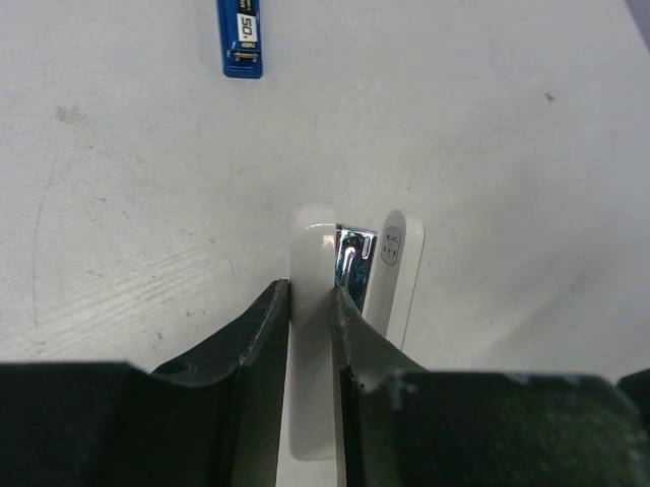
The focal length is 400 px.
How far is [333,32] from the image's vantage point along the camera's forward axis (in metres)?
0.356

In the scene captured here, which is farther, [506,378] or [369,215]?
[369,215]

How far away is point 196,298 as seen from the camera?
0.954 ft

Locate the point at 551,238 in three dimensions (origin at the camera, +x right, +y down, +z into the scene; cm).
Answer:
(22.8, -0.9, 39.4)

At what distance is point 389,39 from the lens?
372 mm

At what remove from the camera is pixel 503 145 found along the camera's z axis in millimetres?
393

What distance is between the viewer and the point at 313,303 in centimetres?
11.9

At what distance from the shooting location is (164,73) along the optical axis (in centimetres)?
30.7

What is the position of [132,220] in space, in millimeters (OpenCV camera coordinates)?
(-137, -20, 286)

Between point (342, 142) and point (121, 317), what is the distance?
0.220 meters

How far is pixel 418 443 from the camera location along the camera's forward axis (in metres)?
0.030

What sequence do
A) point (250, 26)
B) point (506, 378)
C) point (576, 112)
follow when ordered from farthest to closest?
1. point (576, 112)
2. point (250, 26)
3. point (506, 378)

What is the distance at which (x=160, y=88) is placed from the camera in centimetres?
30.5

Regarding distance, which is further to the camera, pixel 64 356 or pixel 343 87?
pixel 343 87

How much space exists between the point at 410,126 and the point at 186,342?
26.5 cm

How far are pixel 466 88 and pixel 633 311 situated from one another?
29.0 centimetres

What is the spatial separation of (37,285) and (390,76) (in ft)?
1.079

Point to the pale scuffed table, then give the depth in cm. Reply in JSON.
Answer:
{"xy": [508, 133], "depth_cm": 39.7}

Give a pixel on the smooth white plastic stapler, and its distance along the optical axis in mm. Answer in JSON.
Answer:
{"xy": [312, 238], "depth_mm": 138}
